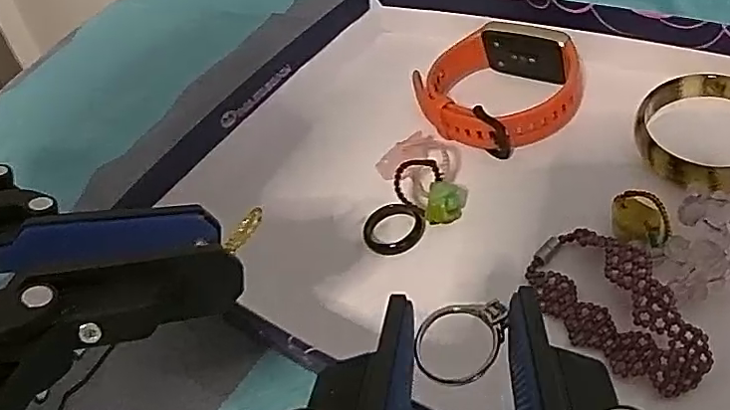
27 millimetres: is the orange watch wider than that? Yes
